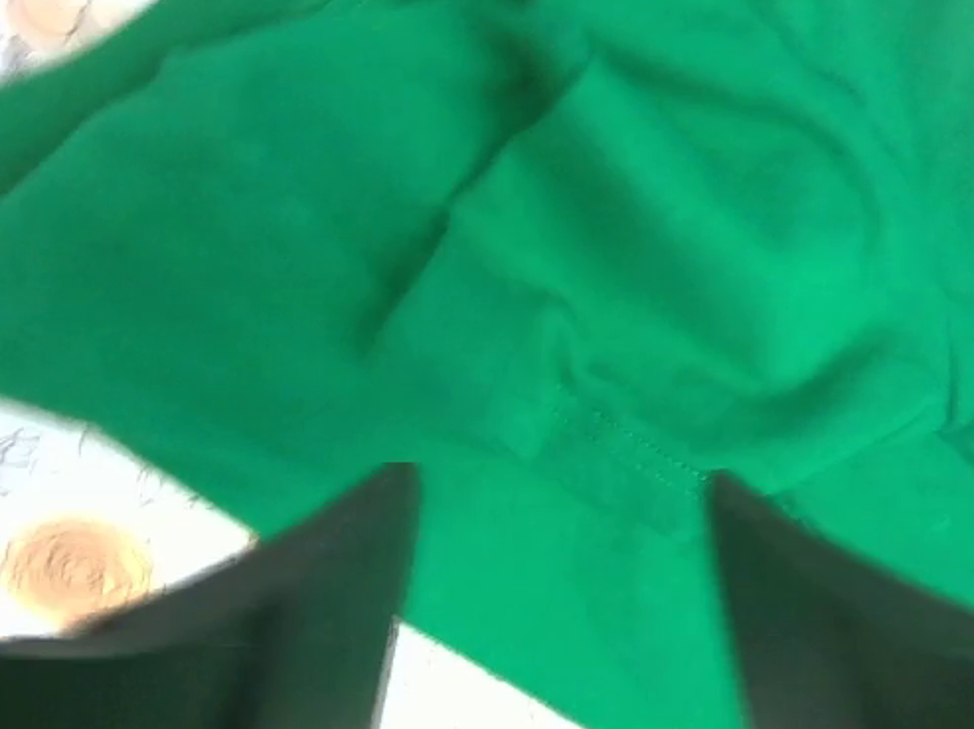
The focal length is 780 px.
the green cloth at 573,210 ahead of fingertips along the approach axis: 71 mm
end effector lateral offset to the green cloth at 573,210: Right: 4 mm
